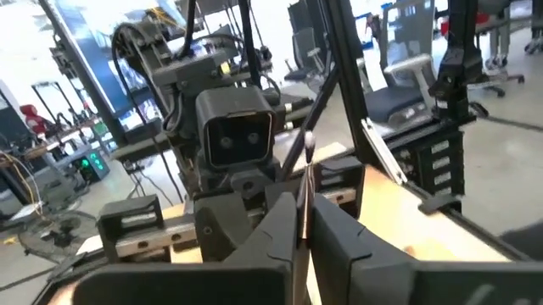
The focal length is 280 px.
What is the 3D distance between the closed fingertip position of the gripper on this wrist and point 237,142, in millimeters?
87

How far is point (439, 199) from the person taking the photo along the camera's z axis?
436mm

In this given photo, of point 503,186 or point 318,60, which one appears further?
point 318,60

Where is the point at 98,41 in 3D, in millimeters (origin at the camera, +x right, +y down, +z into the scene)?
(-584, -379, 909)

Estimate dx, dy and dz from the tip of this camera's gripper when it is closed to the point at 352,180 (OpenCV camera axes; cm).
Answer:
(5.0, 0.0, 9.9)

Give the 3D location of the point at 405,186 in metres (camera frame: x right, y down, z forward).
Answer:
(0.243, 0.059, 0.507)

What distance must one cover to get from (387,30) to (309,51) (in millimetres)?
2161

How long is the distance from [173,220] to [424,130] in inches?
24.65

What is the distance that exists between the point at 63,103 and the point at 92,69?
14.530 feet

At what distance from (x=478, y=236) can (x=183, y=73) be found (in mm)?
412

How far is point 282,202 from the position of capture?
0.094 metres

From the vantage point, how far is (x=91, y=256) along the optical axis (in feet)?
2.006

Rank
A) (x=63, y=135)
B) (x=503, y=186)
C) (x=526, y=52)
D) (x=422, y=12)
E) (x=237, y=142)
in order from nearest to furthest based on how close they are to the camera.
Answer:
(x=237, y=142)
(x=503, y=186)
(x=422, y=12)
(x=526, y=52)
(x=63, y=135)

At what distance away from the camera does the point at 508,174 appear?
1.628 m

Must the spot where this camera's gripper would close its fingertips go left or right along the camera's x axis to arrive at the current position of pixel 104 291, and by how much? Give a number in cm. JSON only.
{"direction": "left", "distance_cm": 3.2}

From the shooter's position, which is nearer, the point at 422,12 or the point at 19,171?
the point at 422,12

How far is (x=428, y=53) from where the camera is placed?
1.670m

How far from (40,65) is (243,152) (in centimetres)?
541.1

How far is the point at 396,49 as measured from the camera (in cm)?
202.9

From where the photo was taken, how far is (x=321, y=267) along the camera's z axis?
0.265 ft

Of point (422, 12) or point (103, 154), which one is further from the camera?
point (103, 154)

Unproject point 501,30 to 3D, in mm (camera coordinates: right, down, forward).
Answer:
(2477, -1353, 2954)

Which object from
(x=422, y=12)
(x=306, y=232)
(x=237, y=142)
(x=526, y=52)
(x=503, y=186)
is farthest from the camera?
(x=526, y=52)

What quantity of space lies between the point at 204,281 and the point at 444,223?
0.457m

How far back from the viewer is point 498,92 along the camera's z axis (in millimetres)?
2625

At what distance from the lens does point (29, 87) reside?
13.249 feet

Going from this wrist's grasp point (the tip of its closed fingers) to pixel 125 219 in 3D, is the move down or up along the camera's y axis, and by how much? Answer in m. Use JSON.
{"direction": "down", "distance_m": 0.020}
